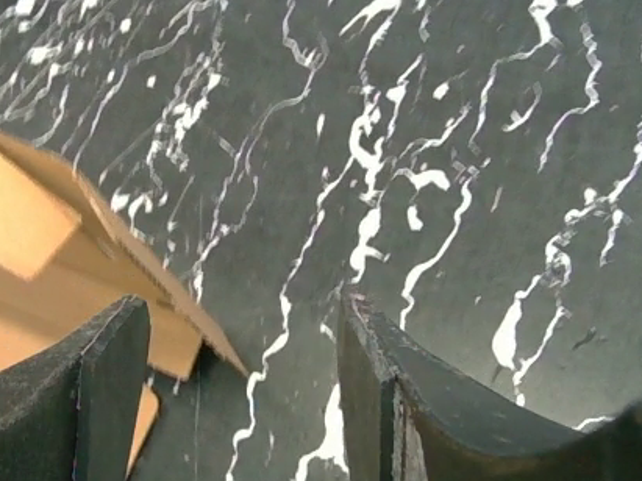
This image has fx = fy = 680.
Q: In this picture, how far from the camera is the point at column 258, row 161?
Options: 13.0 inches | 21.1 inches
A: 13.0 inches
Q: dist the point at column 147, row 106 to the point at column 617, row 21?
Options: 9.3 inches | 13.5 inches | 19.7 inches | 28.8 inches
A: 9.3 inches
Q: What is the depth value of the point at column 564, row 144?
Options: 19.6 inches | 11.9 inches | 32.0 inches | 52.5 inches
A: 11.9 inches
